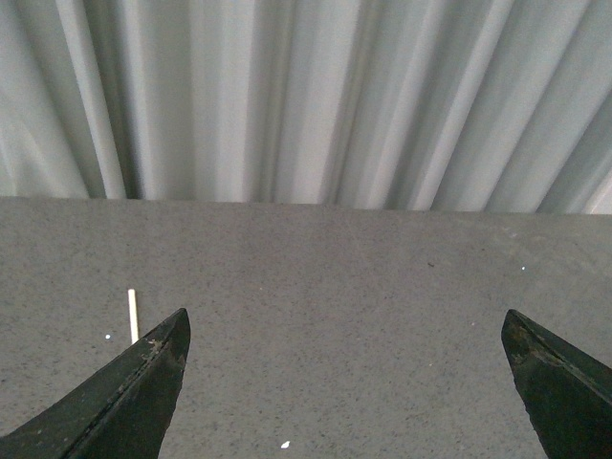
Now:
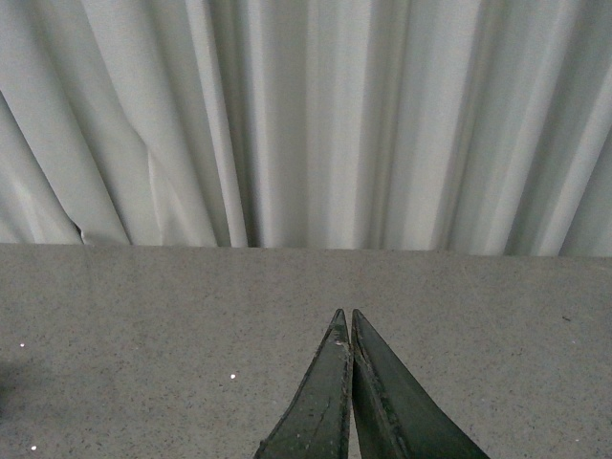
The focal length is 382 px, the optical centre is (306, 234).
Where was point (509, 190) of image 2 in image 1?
[390, 148]
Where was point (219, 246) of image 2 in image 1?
[91, 197]
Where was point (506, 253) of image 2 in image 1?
[385, 208]
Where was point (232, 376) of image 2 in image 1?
[107, 336]
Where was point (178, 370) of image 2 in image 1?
[40, 335]
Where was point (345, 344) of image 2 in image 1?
on the gripper
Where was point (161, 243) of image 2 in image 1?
[14, 193]
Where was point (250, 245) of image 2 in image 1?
[128, 196]
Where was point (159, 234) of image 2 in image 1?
[11, 183]
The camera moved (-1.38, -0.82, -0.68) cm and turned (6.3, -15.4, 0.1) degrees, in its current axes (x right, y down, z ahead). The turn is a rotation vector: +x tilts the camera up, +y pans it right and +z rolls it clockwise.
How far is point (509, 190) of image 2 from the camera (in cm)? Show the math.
Same point in image 1: (390, 148)
Lens distortion: small
With the camera's turn undone = (390, 148) rotated by (-6.3, 15.4, -0.1) degrees = (504, 185)
Disparity in x = 504 - 509 = -5 px, too small to triangulate
Depth ≈ 60.3 cm
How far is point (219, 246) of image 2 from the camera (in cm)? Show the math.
Same point in image 1: (91, 197)
Lens distortion: small
With the camera's turn undone = (91, 197) rotated by (-6.3, 15.4, -0.1) degrees = (212, 241)
Disparity in x = 212 - 219 = -7 px, too small to triangulate
Depth ≈ 69.5 cm
